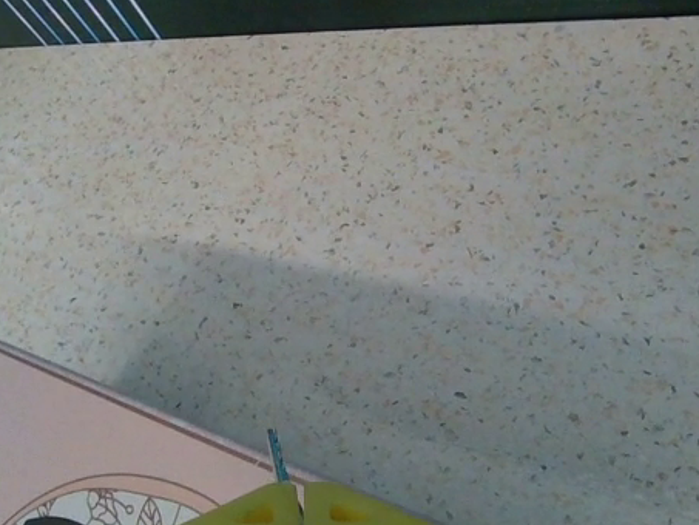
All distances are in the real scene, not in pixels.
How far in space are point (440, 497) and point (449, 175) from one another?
0.14m

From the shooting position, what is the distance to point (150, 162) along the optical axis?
0.34 metres

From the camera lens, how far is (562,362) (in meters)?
0.23

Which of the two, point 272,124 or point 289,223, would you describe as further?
point 272,124

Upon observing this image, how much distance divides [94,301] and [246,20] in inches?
7.22

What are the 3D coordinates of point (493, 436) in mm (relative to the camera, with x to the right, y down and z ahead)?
(52, 63, 222)

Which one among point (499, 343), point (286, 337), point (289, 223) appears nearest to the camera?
point (499, 343)

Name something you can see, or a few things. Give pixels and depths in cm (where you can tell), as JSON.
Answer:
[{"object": "key", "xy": [276, 453]}, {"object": "speckled table", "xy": [415, 145], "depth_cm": 29.0}]

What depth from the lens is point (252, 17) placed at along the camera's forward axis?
0.35m

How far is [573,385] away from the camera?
22.2 centimetres

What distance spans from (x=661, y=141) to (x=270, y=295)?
0.17 metres

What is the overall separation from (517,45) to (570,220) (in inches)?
3.87

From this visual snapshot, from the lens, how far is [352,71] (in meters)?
0.32

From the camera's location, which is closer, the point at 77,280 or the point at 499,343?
the point at 499,343

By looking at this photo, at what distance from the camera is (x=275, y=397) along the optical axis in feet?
0.83

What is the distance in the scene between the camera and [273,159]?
1.029ft

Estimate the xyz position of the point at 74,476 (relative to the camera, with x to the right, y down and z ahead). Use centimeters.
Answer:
(-8.0, 6.2, 16.6)

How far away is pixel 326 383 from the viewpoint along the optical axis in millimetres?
250
